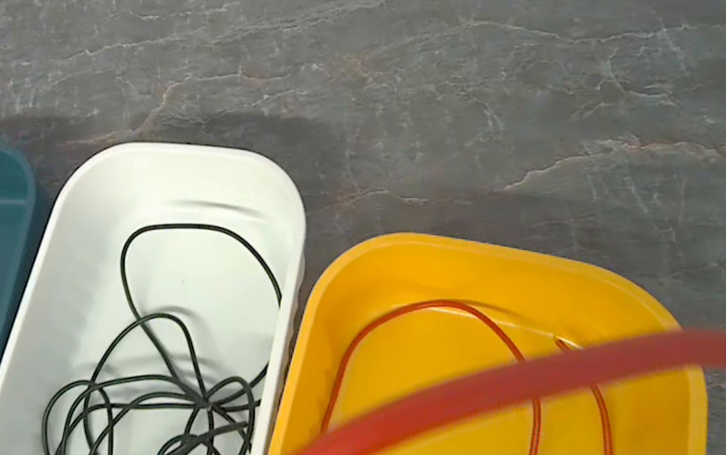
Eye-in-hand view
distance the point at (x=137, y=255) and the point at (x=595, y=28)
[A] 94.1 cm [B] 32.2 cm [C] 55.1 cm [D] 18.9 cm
B
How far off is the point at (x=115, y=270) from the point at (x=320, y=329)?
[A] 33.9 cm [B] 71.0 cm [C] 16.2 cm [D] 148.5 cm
C
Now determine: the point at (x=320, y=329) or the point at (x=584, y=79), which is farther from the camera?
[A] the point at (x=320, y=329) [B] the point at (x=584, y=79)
B
